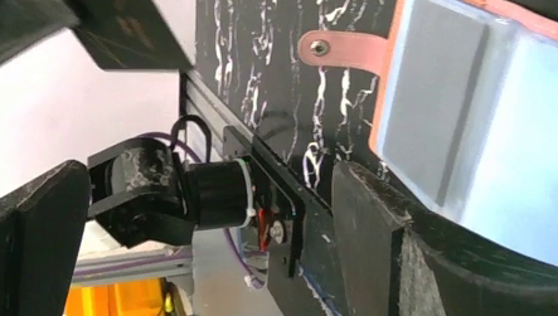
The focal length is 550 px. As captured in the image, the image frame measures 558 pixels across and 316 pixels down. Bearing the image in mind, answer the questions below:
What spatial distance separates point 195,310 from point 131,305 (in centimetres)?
16.1

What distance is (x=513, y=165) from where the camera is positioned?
0.708ft

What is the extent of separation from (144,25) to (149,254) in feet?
2.277

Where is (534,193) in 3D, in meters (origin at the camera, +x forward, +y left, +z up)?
(0.207, -0.092, -0.012)

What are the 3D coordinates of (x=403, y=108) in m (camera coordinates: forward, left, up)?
(0.275, -0.061, 0.025)

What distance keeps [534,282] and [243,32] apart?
0.484m

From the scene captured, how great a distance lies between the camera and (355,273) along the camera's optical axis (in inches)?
4.94

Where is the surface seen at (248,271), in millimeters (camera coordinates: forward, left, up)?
(562, 32, -113)

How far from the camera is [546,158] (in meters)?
0.200

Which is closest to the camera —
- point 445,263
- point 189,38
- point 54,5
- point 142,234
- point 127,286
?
point 445,263

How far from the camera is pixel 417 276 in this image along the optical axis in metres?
0.087

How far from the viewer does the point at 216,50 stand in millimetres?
621

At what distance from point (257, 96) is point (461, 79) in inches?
11.33

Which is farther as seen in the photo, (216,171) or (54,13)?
(216,171)

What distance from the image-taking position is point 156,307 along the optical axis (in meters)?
0.942

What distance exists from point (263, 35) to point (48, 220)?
38.5cm

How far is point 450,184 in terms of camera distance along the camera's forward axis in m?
0.250

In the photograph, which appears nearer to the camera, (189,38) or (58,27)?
(58,27)

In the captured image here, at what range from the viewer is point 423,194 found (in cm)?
26.9

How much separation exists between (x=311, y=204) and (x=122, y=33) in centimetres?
24.9

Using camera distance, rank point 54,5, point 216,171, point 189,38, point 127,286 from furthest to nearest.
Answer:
point 127,286
point 189,38
point 216,171
point 54,5

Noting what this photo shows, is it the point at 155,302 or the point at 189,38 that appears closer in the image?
the point at 189,38

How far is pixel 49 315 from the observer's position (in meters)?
0.117
